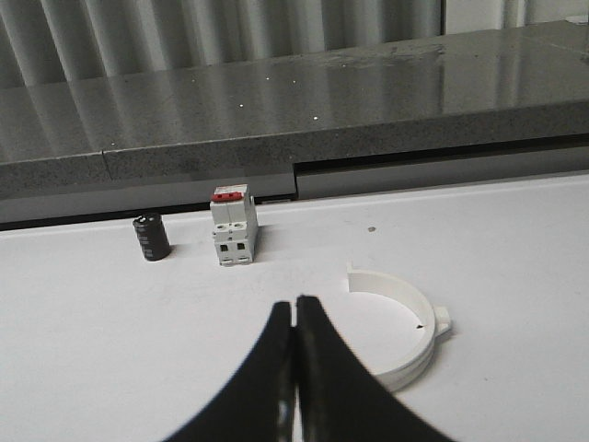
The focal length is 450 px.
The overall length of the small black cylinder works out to 5.3 cm.
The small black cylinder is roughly 2.9 cm across.
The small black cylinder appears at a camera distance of 48.9 cm.
